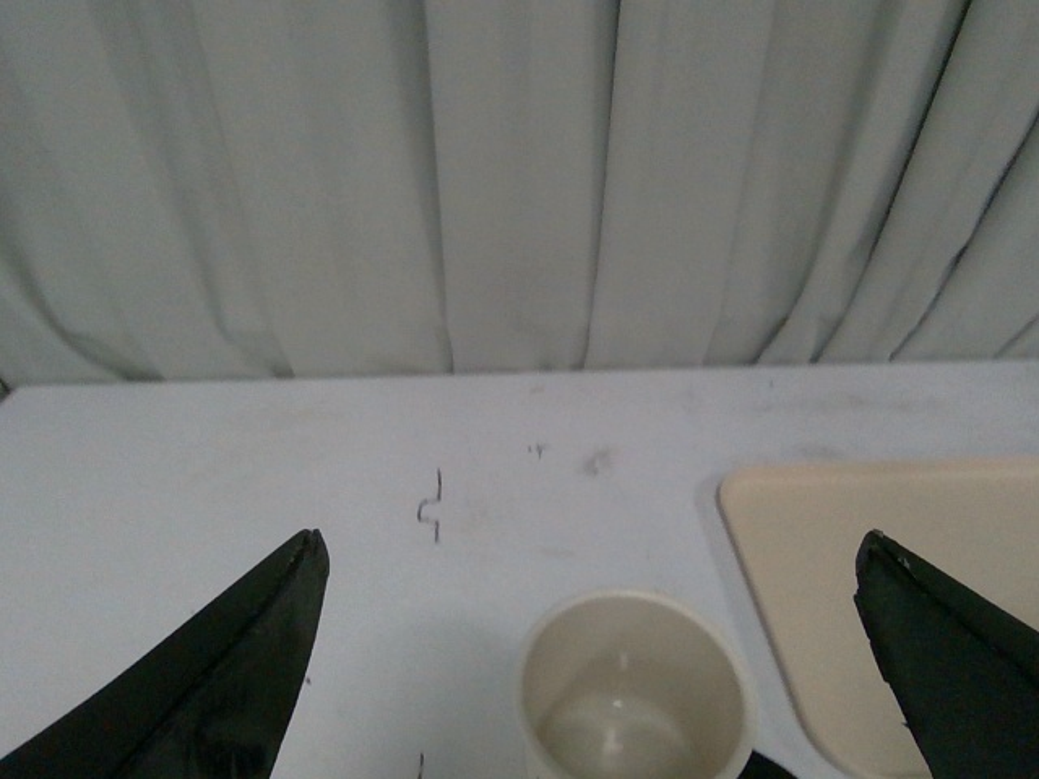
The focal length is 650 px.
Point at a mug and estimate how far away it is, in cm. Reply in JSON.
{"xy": [637, 690], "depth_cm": 32.8}
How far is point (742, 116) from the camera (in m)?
0.442
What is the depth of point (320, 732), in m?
0.329
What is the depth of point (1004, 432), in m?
0.524
